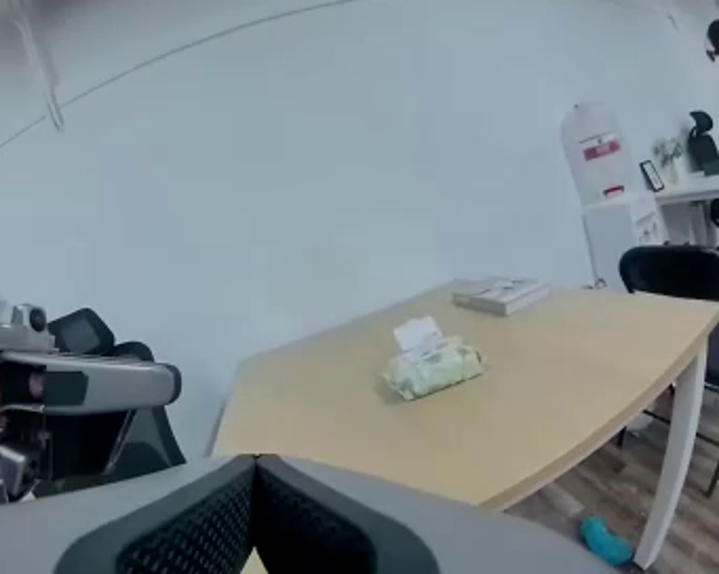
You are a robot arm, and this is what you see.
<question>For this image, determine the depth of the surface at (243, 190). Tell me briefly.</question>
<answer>Maybe 47.9 in.</answer>
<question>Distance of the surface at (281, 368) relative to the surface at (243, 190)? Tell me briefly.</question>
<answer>Around 28.9 in.</answer>
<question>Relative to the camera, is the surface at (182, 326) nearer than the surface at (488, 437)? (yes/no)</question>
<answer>no</answer>
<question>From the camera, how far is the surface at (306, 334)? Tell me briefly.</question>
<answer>Depth: 51.8 in.</answer>
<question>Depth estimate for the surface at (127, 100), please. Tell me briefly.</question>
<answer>Approximately 41.4 in.</answer>
